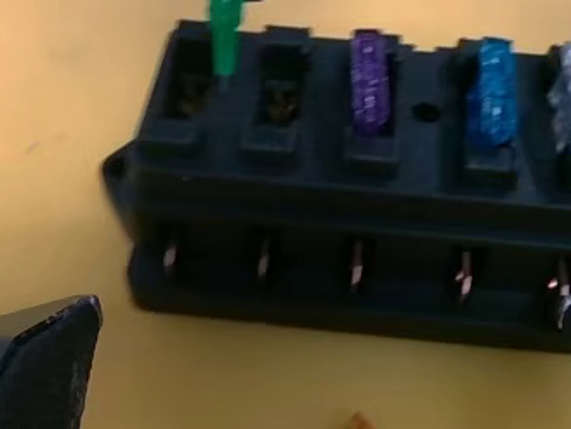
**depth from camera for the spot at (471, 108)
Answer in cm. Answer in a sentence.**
From the lens, the spot at (471, 108) is about 10.9 cm away.

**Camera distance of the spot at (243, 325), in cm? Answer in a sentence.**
In camera coordinates, the spot at (243, 325) has a depth of 12.0 cm.

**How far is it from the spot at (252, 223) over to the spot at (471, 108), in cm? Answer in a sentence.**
Measured in 3D, the distance from the spot at (252, 223) to the spot at (471, 108) is 3.8 cm.

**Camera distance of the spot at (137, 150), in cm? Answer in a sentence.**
Looking through the camera, the spot at (137, 150) is about 10.5 cm away.

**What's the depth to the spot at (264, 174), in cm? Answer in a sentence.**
Measured from the camera, the spot at (264, 174) is 10.4 cm away.

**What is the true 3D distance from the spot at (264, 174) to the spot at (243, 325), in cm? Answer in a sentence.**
The distance of the spot at (264, 174) from the spot at (243, 325) is about 3.1 cm.

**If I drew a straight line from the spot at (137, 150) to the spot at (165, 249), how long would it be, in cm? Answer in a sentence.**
The distance separating the spot at (137, 150) and the spot at (165, 249) is roughly 1.8 cm.

